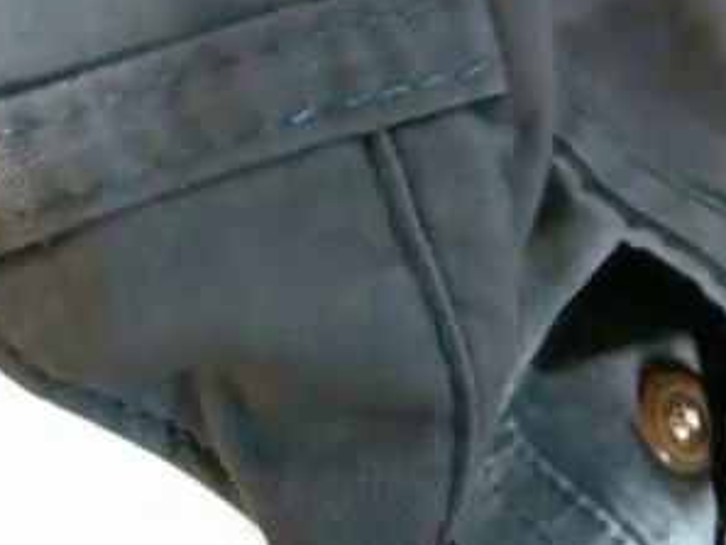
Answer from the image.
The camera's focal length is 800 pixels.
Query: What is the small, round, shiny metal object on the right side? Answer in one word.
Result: Button
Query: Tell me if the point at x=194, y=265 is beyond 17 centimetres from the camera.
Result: No.
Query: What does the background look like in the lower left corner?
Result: It is a plain, bright white area.
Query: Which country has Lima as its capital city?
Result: Peru
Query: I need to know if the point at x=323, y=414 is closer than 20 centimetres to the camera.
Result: Yes.
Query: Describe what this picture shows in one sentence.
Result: It is a close-up of dark grey fabric with stitched seams and a round metal fastener, with a bright white area at the lower left.
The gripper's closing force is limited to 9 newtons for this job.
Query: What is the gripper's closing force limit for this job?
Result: The closing force limit is 9 newtons.
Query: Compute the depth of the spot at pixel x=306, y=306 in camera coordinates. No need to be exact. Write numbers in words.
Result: Nine centimetres.
